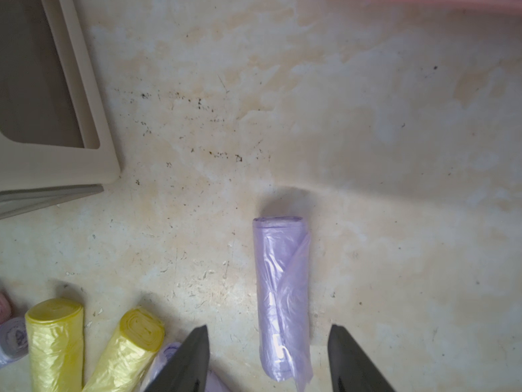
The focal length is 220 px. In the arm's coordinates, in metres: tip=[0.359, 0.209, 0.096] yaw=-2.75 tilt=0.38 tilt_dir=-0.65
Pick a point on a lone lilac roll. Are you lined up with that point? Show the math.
Lone lilac roll: pixel (282, 296)
Going straight down, the gripper lands at: (287, 278)
Error right in the picture ≈ -0.003 m
Error up in the picture ≈ -0.012 m
Picture right, in the arm's axes = (cos(yaw), sin(yaw)) = (cos(-2.75), sin(-2.75)) = (-0.924, -0.382)
Picture up, in the arm's axes = (-sin(yaw), cos(yaw)) = (0.382, -0.924)
Move = error right × picture right + error up × picture up = -0.003 × (-0.924, -0.382) + (-0.012) × (0.382, -0.924) = (-0.002, 0.012) m
Target = tip + move = (0.359, 0.209) + (-0.002, 0.012) = (0.357, 0.221) m
Length of the move = √((-0.002)² + 0.012²) = 0.012 m
Lined up (within 0.02 m)? 0.012 < 0.02, so yes
